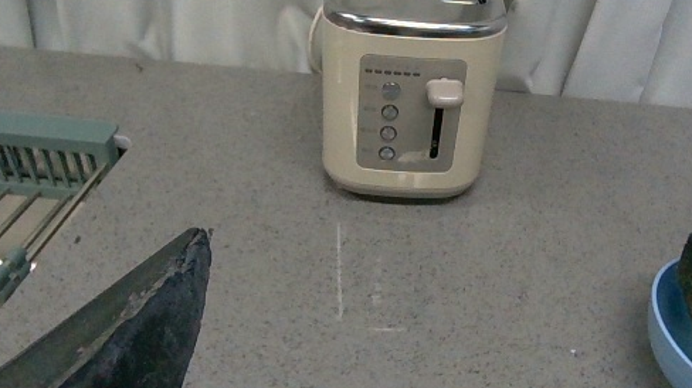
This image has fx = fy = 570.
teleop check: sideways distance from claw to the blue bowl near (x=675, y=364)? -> It's 0.165 meters right.
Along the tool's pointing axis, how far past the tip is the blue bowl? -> That'd be 0.148 meters.
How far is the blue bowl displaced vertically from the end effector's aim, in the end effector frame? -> Offset is 0.218 meters down.
